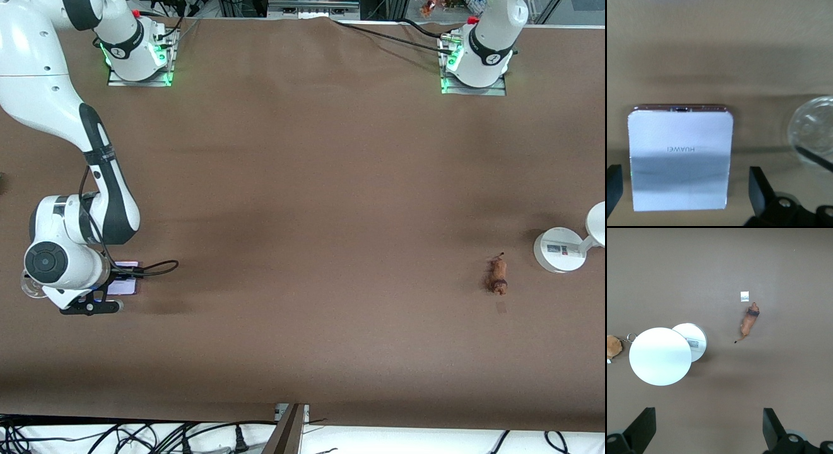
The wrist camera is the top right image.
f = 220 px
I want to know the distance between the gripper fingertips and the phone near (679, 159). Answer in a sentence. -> The gap from the gripper tips to the phone near (679, 159) is around 1.2 cm.
